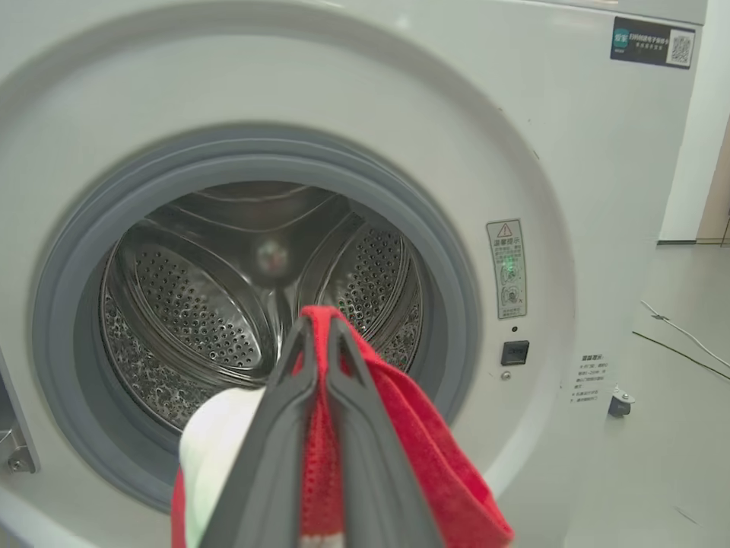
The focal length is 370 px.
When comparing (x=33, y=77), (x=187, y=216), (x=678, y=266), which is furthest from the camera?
(x=678, y=266)

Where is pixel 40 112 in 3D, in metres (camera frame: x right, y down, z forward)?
(-0.179, -0.090, 0.187)

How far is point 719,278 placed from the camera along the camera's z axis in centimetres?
235.6

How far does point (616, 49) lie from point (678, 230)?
3.796 metres

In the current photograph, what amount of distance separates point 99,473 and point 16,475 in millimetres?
62

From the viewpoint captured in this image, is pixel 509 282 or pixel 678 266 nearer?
pixel 509 282

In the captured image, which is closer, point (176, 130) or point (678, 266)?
point (176, 130)

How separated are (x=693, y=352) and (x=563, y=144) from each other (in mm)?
1595

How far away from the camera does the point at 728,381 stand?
1211mm

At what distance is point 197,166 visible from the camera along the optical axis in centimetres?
21.9

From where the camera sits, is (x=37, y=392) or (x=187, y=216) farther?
(x=187, y=216)

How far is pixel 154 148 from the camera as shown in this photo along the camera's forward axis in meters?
0.214

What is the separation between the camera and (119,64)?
19.0 centimetres

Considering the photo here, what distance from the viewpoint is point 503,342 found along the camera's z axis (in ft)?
1.007

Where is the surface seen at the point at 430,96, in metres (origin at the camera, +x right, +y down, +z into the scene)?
(0.039, -0.106, 0.233)

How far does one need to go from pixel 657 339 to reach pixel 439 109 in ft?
5.460

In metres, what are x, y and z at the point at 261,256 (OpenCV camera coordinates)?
(-0.169, -0.026, 0.592)

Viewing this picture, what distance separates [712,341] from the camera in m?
1.493

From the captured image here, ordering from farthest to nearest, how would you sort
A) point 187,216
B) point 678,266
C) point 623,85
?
1. point 678,266
2. point 187,216
3. point 623,85

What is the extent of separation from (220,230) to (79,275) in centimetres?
36.5

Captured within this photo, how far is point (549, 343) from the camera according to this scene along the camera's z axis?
1.019 feet

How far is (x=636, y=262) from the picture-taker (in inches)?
11.48

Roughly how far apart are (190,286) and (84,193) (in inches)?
16.49
